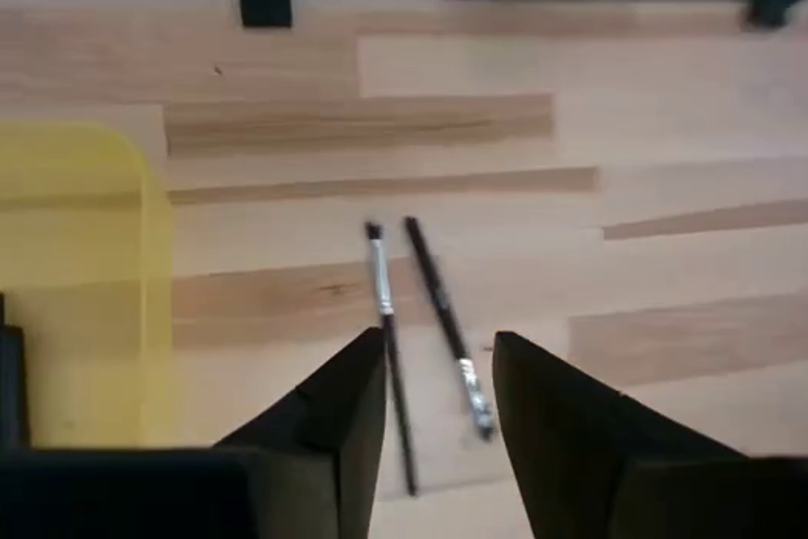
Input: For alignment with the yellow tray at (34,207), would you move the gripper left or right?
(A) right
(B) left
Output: B
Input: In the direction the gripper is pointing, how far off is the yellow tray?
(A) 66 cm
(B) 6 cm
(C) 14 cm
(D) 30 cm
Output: C
